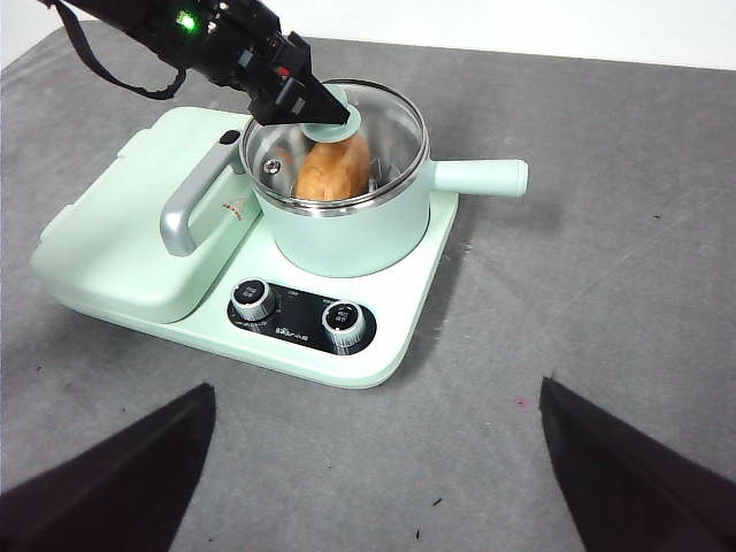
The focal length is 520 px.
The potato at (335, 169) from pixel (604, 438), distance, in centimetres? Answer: 36.4 centimetres
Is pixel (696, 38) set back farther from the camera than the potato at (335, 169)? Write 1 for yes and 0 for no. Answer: 1
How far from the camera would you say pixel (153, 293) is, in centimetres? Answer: 42.8 centimetres
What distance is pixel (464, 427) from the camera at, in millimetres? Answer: 422 millimetres
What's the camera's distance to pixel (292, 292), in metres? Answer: 0.453 metres
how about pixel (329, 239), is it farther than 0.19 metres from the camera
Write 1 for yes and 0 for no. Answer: 1
